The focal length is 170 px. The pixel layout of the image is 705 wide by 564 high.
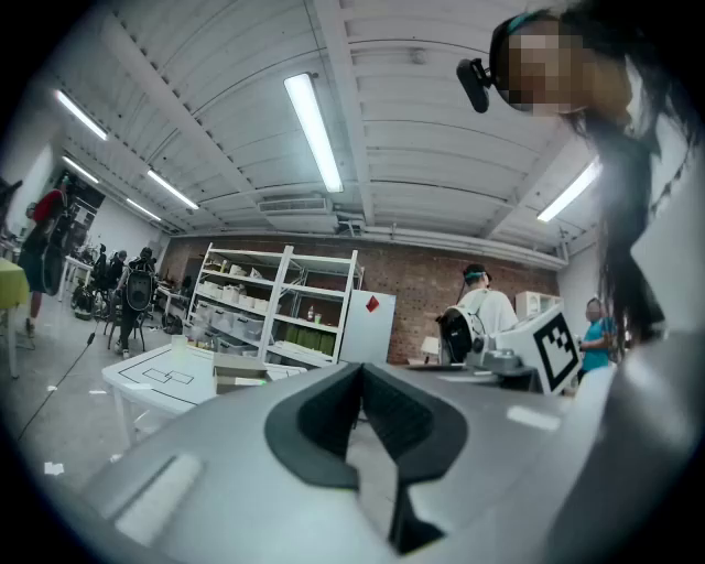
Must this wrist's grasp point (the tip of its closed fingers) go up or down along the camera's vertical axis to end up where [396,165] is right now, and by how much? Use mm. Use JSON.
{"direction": "up", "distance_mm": 1436}

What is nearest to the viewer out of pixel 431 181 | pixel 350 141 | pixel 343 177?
pixel 350 141

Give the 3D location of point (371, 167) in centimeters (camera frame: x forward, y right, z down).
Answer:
(183.1, 20.4, -141.0)

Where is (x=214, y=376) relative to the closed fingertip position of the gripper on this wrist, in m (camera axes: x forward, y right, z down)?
(0.397, -0.590, 0.340)

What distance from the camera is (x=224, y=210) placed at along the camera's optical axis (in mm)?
3135

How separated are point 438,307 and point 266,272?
10.416ft

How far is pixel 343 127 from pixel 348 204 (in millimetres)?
1289

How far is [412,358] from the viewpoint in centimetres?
224.3

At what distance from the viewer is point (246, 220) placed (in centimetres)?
351.4

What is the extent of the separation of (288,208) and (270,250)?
114.6cm

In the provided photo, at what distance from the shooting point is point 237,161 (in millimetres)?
1802

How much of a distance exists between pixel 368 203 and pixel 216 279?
3.362 m

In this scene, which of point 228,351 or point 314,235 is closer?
point 228,351

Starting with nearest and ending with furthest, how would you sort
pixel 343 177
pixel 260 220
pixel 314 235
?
1. pixel 343 177
2. pixel 314 235
3. pixel 260 220

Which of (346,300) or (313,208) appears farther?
(313,208)

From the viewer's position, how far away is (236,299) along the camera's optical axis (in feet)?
7.771

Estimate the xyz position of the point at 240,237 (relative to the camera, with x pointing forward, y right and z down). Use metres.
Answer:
(3.472, -2.755, -1.053)

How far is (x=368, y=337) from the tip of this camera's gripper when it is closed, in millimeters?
1838

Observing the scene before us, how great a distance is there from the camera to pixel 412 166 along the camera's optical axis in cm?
169.6

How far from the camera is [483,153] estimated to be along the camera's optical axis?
124.2 centimetres

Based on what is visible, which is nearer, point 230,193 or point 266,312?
point 266,312

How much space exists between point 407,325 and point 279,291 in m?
1.897

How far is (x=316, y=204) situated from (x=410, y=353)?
2.600 metres

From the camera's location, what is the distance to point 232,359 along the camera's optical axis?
25.87 inches

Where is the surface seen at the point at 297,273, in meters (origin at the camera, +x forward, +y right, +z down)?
(2.832, -1.009, -0.129)

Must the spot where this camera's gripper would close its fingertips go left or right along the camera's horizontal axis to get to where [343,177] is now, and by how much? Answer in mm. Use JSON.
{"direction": "left", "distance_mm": 174}

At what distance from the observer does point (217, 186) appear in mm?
2304
